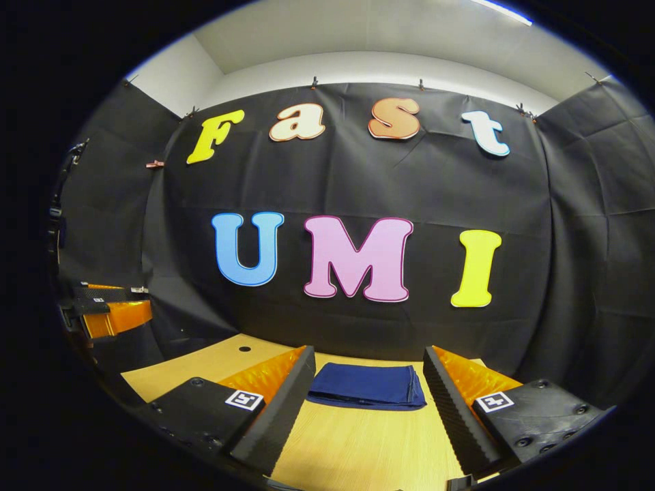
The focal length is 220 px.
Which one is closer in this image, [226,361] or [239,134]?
[226,361]

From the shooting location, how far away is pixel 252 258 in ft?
2.56

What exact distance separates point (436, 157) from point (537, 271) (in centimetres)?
62.2

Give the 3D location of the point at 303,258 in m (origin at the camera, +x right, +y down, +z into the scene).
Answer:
(-0.083, 0.048, 0.737)

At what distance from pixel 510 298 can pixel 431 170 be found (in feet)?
1.96

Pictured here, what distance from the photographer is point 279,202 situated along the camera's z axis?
76.4 cm

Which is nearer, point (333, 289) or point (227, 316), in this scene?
point (333, 289)

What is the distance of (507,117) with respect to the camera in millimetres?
562

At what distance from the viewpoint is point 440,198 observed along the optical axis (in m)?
0.64

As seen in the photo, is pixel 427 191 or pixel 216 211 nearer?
pixel 427 191

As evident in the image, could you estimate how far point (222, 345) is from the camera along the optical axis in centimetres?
79.1

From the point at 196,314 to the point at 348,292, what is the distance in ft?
2.47

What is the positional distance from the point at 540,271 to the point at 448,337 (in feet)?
1.51

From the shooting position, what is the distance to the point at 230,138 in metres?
0.85

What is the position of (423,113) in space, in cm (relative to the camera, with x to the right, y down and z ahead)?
(34.9, -60.9, 66.4)

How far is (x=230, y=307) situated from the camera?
33.65 inches

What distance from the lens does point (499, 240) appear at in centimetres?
57.1
